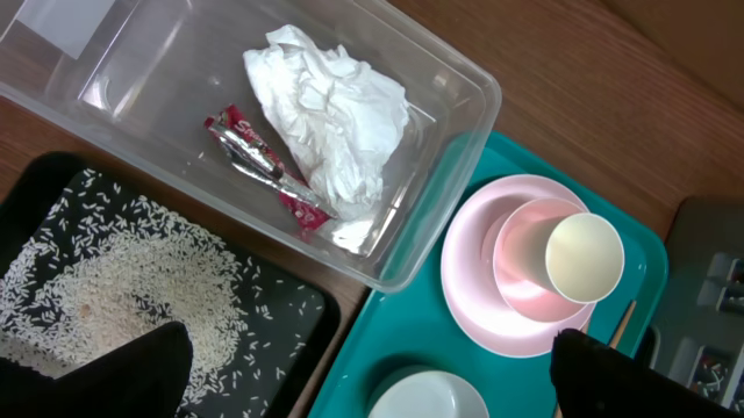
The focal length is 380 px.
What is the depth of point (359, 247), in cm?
37.2
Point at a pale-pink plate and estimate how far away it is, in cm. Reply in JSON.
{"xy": [513, 336], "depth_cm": 39.4}
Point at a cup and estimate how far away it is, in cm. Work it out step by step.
Location: (564, 253)
Edges: (545, 288), (581, 211)
Apparent span = sqrt((581 - 545)^2 + (288 - 211)^2) = 85 px
Physical span ≈ 7.1 cm
Depth = focal length * physical span / apparent span = 380 * 7.1 / 85 = 31.7 cm
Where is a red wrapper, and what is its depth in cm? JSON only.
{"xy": [310, 216], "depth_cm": 34.3}
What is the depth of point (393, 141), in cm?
35.4
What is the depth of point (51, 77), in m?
0.298
